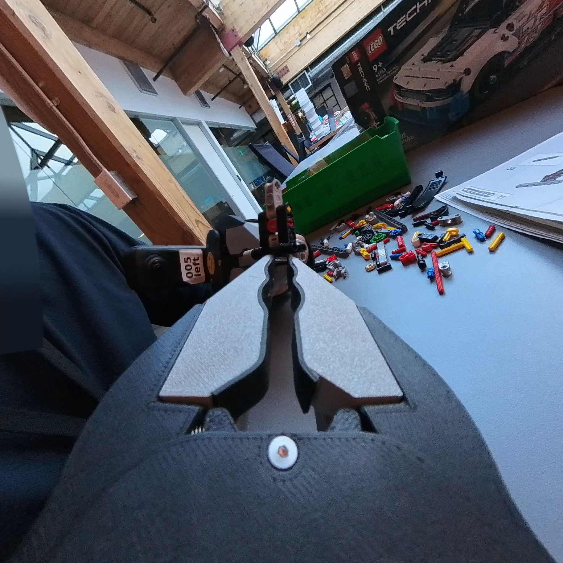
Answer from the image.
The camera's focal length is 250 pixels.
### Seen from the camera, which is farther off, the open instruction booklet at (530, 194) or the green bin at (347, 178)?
The green bin is the more distant one.

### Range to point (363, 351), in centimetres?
Roughly 7.7 centimetres.

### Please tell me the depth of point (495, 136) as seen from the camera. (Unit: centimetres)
About 40.1 centimetres from the camera.

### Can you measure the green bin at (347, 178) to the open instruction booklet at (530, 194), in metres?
They're about 0.278 metres apart.

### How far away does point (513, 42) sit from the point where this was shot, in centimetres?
It's roughly 42.3 centimetres from the lens.

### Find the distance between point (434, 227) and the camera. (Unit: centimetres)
The camera is 28.9 centimetres from point (434, 227).

